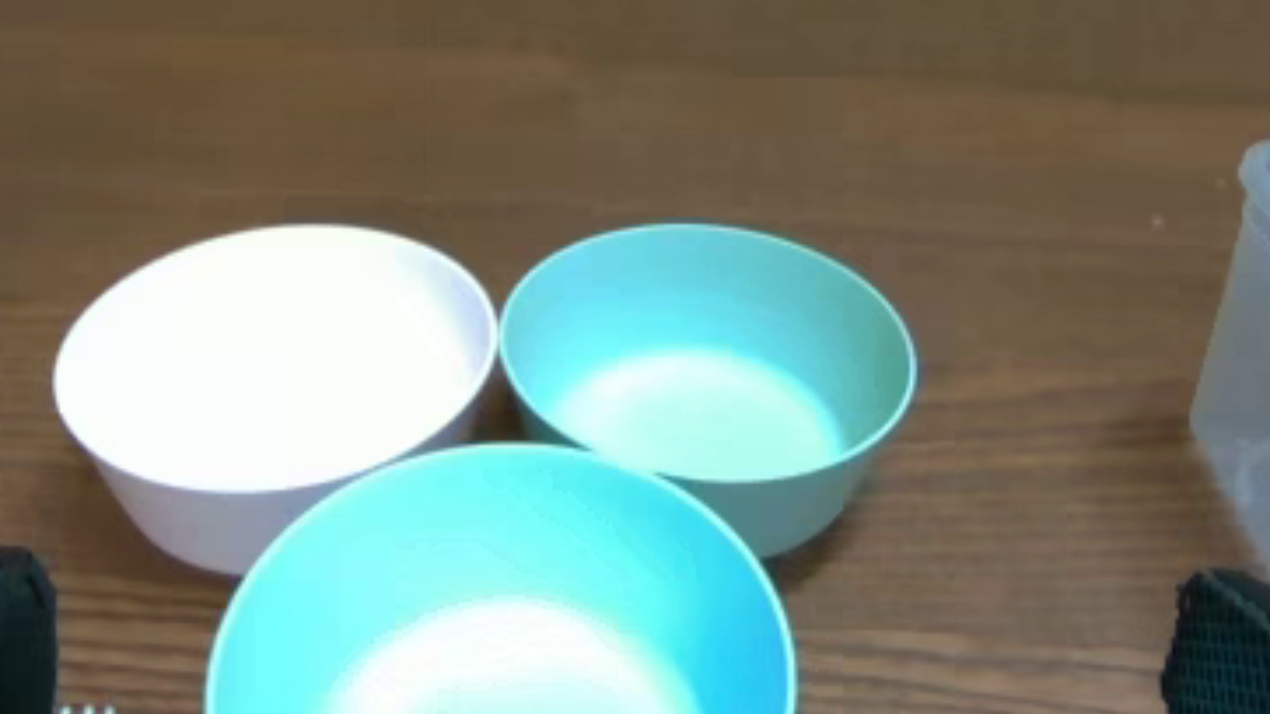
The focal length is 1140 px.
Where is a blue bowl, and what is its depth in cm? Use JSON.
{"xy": [505, 663], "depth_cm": 27.8}
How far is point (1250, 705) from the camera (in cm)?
8.3
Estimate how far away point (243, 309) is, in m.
0.359
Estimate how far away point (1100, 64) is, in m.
0.606
